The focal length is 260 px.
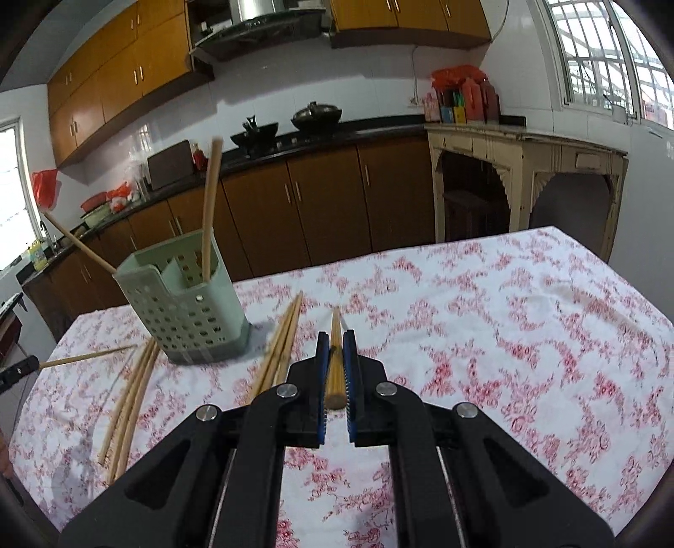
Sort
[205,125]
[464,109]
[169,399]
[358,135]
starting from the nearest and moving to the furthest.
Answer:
[169,399] < [358,135] < [464,109] < [205,125]

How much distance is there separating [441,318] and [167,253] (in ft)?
1.107

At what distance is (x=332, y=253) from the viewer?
5.196 feet

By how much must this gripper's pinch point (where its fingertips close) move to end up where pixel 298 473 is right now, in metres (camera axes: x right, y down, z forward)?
(-0.032, 0.124, 0.033)

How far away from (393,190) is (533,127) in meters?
1.087

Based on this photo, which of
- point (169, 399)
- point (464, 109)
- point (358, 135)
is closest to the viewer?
point (169, 399)

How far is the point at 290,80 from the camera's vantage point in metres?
1.456

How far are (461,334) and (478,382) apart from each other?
0.067 metres

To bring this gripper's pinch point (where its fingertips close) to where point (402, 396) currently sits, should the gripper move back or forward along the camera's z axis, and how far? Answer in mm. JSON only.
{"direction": "back", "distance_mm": 56}

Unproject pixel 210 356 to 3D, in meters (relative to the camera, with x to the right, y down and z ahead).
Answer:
(-0.153, 0.100, 0.278)

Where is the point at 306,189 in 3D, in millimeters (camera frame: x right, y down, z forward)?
(-161, -454, 1352)

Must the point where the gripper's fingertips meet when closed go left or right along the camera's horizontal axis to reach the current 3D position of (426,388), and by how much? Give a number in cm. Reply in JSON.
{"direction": "right", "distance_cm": 8.2}

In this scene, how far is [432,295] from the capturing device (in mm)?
325

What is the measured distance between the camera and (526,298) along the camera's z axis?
27.8cm

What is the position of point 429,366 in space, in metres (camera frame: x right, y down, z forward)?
(0.091, 0.091, 0.234)

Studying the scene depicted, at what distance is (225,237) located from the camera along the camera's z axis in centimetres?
144.4

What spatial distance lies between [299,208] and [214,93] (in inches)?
47.29

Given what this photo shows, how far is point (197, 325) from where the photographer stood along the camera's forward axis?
25.8 centimetres

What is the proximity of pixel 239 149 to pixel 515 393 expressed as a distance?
2.014m

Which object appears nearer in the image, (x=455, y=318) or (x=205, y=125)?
(x=455, y=318)

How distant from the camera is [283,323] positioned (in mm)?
320

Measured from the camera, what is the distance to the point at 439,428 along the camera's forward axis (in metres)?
0.063

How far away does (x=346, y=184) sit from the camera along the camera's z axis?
1.356m

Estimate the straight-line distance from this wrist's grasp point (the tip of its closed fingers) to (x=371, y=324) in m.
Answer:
0.178

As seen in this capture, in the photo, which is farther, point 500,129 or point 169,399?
point 500,129

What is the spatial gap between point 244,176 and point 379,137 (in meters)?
0.755

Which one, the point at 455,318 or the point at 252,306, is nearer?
the point at 455,318
